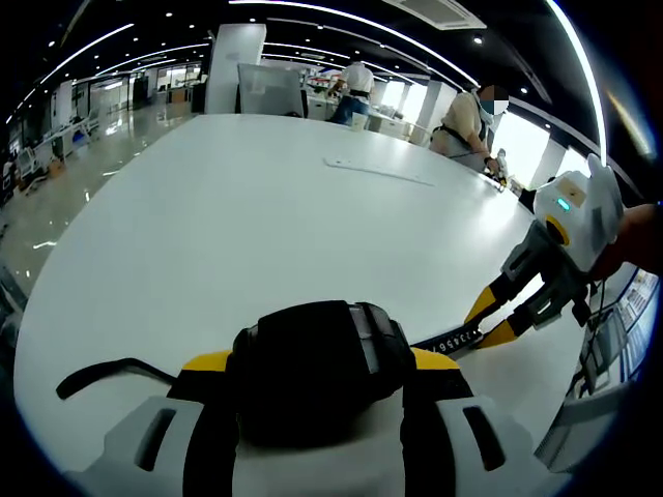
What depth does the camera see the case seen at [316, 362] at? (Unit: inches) 2.8
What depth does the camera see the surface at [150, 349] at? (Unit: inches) 4.5
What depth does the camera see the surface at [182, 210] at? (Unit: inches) 9.1
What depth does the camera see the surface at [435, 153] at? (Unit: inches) 42.9
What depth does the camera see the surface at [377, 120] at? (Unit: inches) 108.3
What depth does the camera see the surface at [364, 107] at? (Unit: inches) 76.7
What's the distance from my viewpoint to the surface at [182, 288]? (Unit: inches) 6.3
